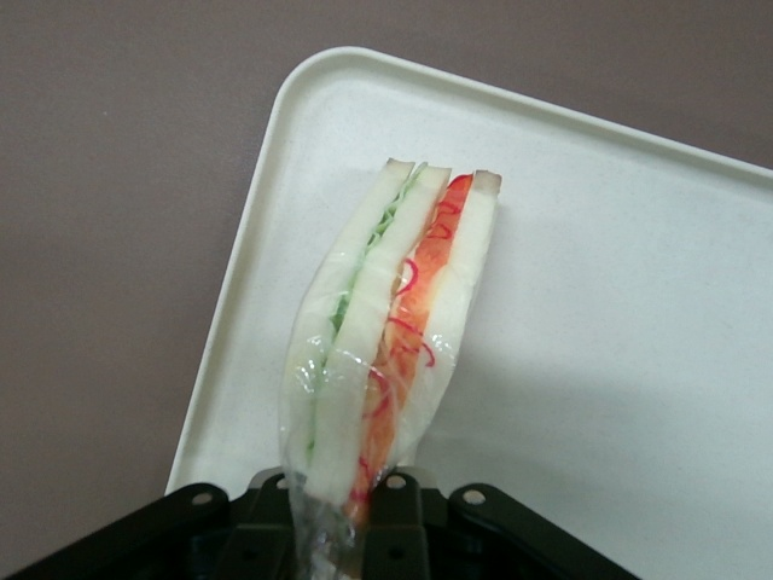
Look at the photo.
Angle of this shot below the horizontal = 86°
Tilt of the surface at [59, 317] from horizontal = 0°
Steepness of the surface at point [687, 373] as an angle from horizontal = 1°
